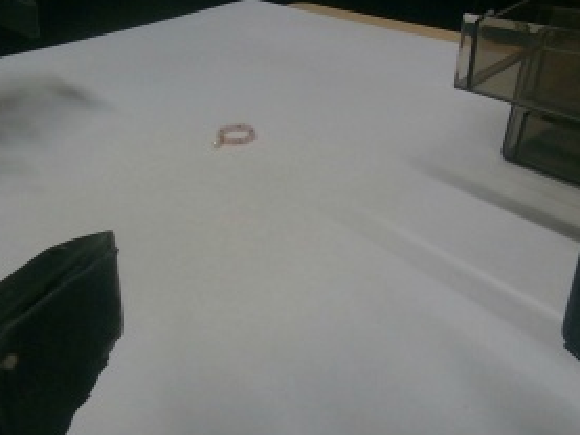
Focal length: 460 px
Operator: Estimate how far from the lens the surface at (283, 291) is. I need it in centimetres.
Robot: 19.8 centimetres
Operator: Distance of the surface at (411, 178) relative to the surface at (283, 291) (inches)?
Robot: 4.4 inches
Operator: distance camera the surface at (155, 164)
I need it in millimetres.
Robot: 296 millimetres
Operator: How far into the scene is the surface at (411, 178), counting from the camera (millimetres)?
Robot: 263 millimetres
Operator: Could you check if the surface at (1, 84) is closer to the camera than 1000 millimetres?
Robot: Yep
